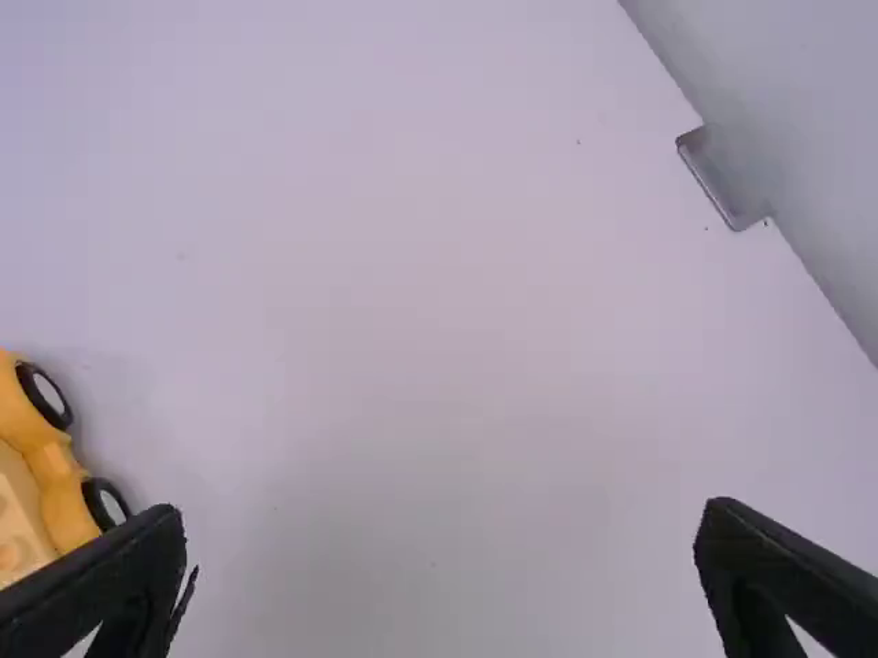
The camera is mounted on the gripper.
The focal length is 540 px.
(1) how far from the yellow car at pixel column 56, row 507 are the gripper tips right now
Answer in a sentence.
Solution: The Euclidean distance from the gripper fingertips to the yellow car at pixel column 56, row 507 is 142 mm.
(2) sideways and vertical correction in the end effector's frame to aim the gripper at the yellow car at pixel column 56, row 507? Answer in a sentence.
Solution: Aligning the claw with the yellow car at pixel column 56, row 507 in gripper coordinates takes 121 mm left and 49 mm down.
